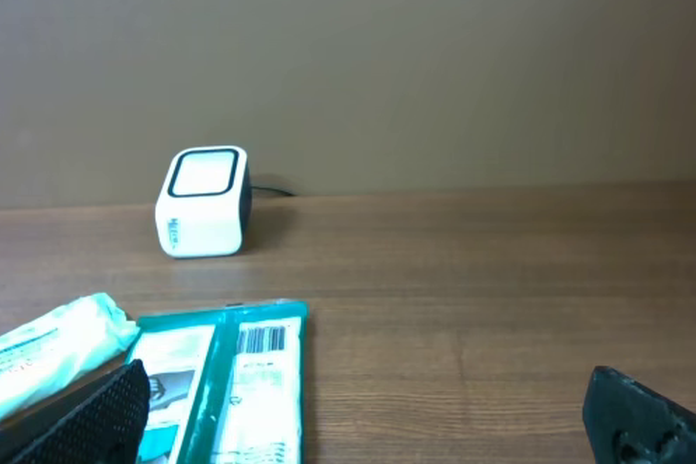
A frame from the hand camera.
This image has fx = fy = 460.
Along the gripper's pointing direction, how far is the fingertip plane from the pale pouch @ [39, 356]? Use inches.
The pale pouch @ [39, 356]: 7.2 in.

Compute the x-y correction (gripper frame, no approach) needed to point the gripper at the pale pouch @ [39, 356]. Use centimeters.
Aligning the claw with the pale pouch @ [39, 356] in the gripper frame takes 23.9 cm to the left and 15.4 cm down.

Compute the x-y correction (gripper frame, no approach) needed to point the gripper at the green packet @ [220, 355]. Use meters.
The gripper should go 0.108 m to the left and 0.156 m down.

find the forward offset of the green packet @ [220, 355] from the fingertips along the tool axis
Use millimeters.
189 mm.

